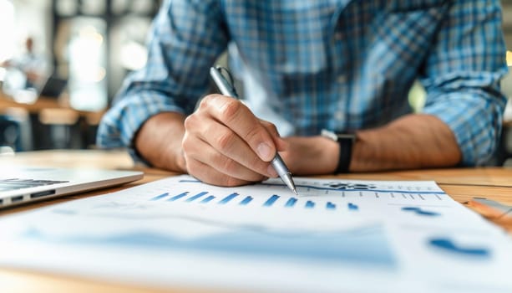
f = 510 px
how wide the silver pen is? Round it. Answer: 1 centimeter.
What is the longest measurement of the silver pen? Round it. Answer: 14 centimeters.
